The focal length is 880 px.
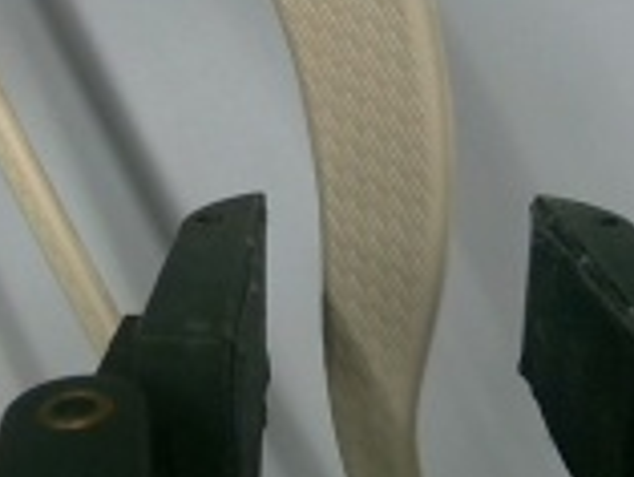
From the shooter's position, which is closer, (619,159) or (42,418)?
(42,418)

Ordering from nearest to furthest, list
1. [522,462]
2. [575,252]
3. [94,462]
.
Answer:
1. [94,462]
2. [575,252]
3. [522,462]

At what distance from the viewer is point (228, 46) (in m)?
0.18

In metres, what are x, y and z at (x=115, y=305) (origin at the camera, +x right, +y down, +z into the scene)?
(-0.038, 0.013, 0.168)

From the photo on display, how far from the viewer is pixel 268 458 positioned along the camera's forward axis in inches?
6.41

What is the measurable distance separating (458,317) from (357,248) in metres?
0.08

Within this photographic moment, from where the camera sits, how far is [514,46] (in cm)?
18.0

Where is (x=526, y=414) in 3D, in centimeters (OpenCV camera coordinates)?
(4.0, 3.3, 16.6)

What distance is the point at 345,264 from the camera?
91 millimetres

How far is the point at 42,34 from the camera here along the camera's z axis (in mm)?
177

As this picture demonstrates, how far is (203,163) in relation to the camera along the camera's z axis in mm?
173

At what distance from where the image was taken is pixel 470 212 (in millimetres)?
173

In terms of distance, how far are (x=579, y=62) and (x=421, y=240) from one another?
0.349 ft

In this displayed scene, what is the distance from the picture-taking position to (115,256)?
6.67 inches

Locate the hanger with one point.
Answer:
(361, 34)

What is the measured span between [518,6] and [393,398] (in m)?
0.12

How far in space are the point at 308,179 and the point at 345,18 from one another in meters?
0.09

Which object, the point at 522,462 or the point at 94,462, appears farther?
the point at 522,462
